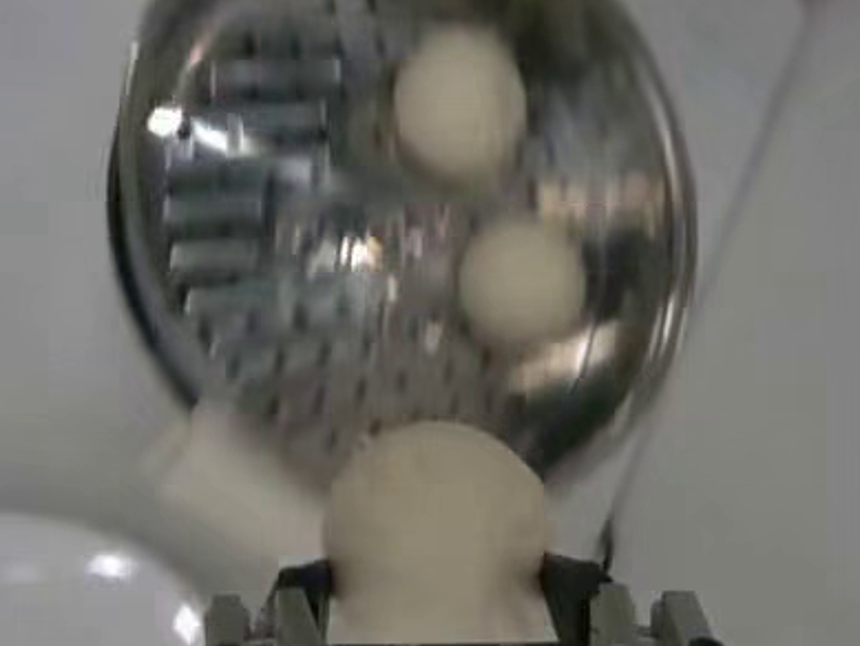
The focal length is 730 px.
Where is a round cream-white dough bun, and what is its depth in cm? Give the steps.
Position in the image: (458, 91)
Opposite edges: (394, 103), (525, 103)
Span in the image = 525 − 394 = 131 px
Actual span ≈ 7.1 cm
Distance = focal length × actual span ÷ span in the image = 730 × 7.1 ÷ 131 = 39.6 cm
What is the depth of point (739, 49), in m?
0.721
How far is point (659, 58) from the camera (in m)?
0.678
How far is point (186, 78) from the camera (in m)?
0.356
